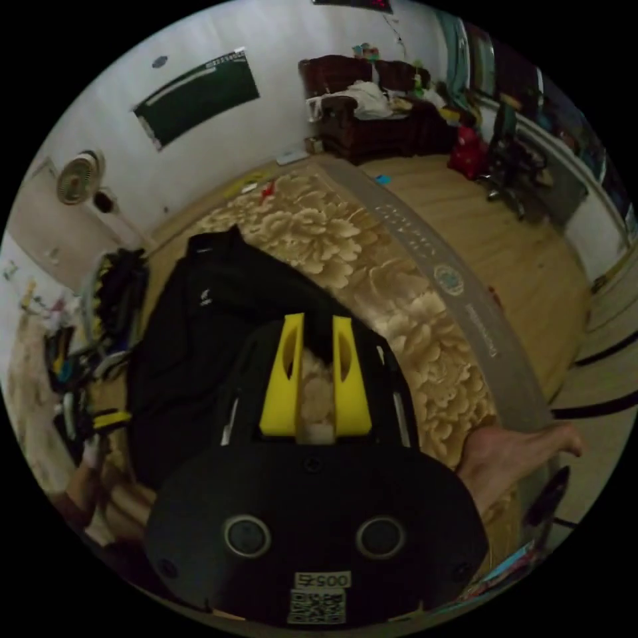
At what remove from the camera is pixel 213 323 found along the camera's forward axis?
0.376 m

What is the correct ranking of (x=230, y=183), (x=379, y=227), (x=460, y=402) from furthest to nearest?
1. (x=230, y=183)
2. (x=379, y=227)
3. (x=460, y=402)

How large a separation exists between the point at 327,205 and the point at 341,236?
5.21 inches

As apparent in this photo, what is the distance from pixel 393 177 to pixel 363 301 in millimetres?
1543

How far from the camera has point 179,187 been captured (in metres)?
1.420

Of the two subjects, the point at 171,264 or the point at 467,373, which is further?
the point at 171,264

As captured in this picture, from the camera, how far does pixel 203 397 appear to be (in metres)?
0.324

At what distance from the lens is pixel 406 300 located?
12.79 inches

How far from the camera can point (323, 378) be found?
0.305 meters

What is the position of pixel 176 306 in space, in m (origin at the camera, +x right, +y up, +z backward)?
(-0.386, 0.045, -0.413)

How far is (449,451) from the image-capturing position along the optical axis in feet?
0.755

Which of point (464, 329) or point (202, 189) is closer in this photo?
point (464, 329)

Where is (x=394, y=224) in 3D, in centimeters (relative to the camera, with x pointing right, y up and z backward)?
(18.0, 23.9, -39.6)

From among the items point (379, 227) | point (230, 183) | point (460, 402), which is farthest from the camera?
point (230, 183)

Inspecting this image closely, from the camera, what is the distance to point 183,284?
0.435m

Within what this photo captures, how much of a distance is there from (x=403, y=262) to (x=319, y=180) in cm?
40.9

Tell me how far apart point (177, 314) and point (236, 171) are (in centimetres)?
219.5

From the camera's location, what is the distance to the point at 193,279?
434mm

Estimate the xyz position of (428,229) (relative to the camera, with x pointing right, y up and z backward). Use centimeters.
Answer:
(27.0, 23.3, -38.4)

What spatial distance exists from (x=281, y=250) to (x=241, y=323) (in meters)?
0.195

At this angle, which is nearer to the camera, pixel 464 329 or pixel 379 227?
pixel 464 329

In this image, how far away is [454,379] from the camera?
0.267m

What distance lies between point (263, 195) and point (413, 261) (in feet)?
1.701
